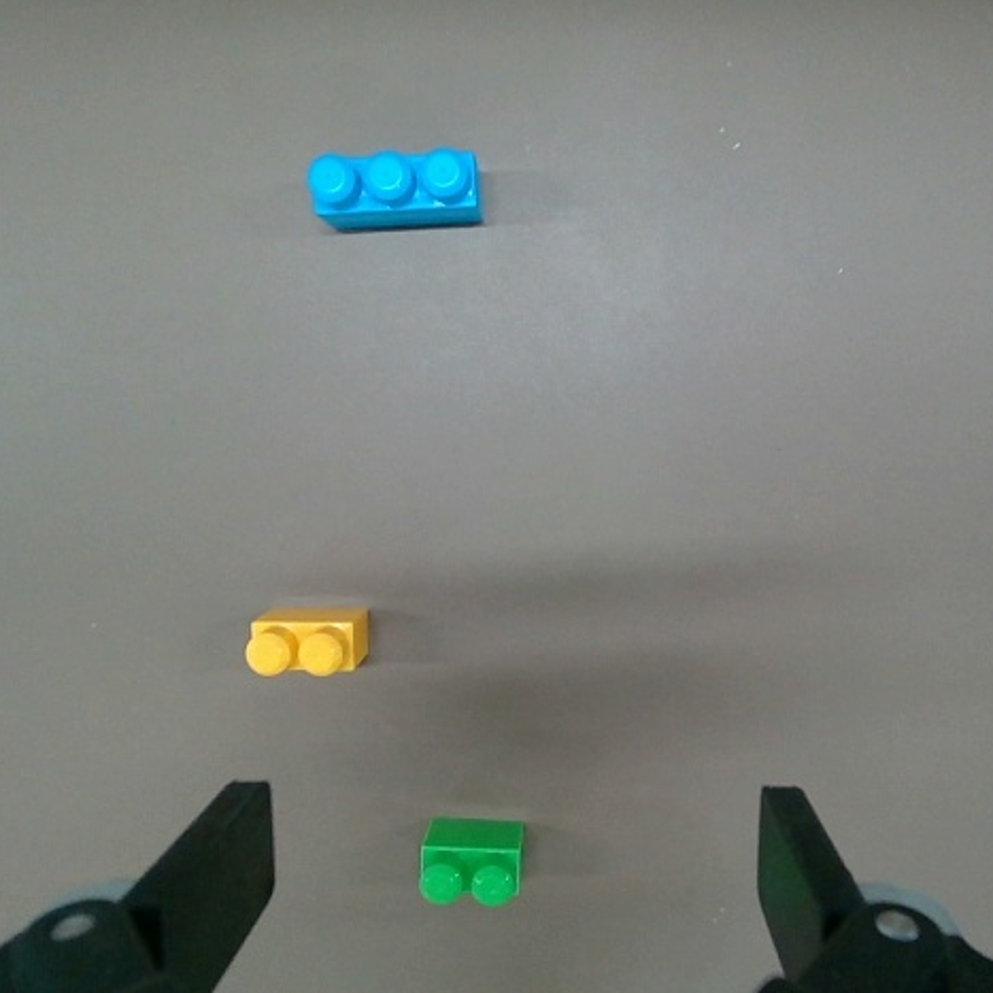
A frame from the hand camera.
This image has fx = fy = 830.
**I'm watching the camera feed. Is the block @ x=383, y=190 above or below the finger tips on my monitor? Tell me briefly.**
In the image, the block @ x=383, y=190 is above the finger tips.

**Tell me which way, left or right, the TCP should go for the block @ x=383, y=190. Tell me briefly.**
Hmm, left.

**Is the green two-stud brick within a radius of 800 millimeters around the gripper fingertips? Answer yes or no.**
Yes

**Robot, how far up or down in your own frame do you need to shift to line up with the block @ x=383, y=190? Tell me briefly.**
Jog 205 millimeters up.

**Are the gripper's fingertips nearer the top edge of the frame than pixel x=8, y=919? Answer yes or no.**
Yes.

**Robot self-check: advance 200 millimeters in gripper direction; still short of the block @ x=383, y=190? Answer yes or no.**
Yes

